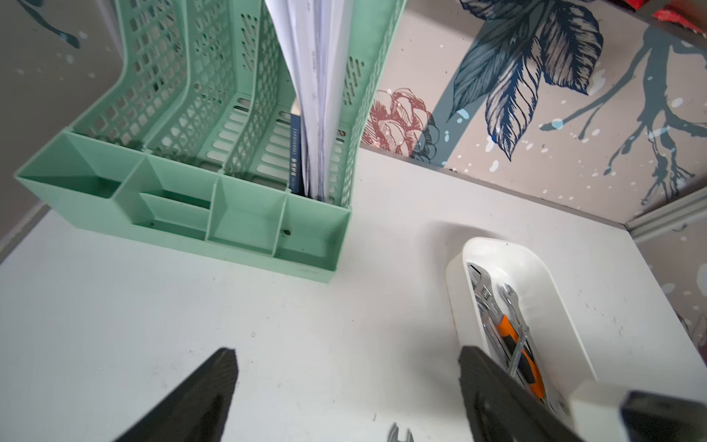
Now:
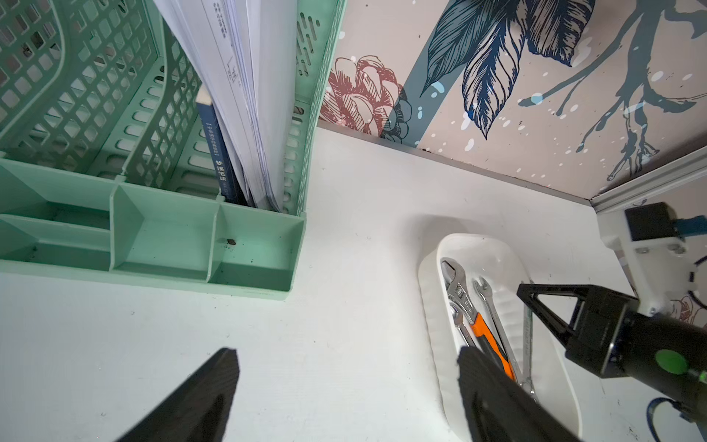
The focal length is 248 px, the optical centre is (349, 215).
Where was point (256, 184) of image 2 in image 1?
[314, 182]
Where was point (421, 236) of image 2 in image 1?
[448, 242]
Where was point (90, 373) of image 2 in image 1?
[183, 319]
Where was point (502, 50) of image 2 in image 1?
[520, 82]
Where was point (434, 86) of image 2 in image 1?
[459, 113]
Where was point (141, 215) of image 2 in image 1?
[226, 204]
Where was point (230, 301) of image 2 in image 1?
[285, 278]
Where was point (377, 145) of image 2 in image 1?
[408, 163]
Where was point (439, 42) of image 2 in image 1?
[463, 77]
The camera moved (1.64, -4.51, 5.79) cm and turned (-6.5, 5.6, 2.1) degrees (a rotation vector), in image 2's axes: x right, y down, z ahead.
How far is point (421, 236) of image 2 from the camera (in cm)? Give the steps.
Match in image 1: (448, 242)
Lens distortion: small
Without the rotation = (448, 242) rotated by (6.5, -5.6, -2.1) degrees = (421, 210)
Parallax in y = 210 − 236 = -26 px
Pixels from centre = 210 − 215 = -5 px
Depth = (focal length × move down − pixels from centre × move ahead) / parallax = (248 × (-4.51) − (-5) × 5.79) / (-26) = (-1118.48 − (-28.95)) / (-26) = -1089.53 / (-26) = 41.9 cm
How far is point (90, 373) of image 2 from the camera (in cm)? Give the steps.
Match in image 1: (183, 319)
Lens distortion: small, but non-square pixels can throw off triangulation
Estimated depth ≈ 22.3 cm
